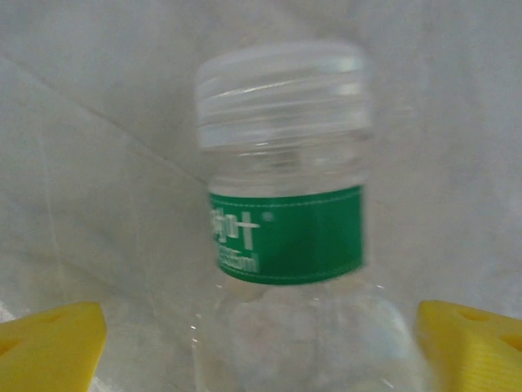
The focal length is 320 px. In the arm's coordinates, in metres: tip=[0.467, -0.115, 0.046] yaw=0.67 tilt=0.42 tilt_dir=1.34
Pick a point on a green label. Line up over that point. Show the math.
Green label: pixel (296, 240)
Where the gripper would land: (240, 288)
Offset right in the picture ≈ -0.001 m
Offset up in the picture ≈ 0.031 m
Picture right, in the arm's axes = (cos(yaw), sin(yaw)) = (cos(0.67), sin(0.67)) = (0.784, 0.621)
Picture up, in the arm's axes = (-sin(yaw), cos(yaw)) = (-0.621, 0.784)
Move = offset right × picture right + offset up × picture up = -0.001 × (0.784, 0.621) + 0.031 × (-0.621, 0.784) = (-0.020, 0.024) m
Goal = tip + move = (0.467, -0.115) + (-0.020, 0.024) = (0.447, -0.091) m
Distance to move = √((-0.020)² + 0.024²) = 0.031 m
Lined up already (within 0.02 m)? 0.031 ≥ 0.02, so no
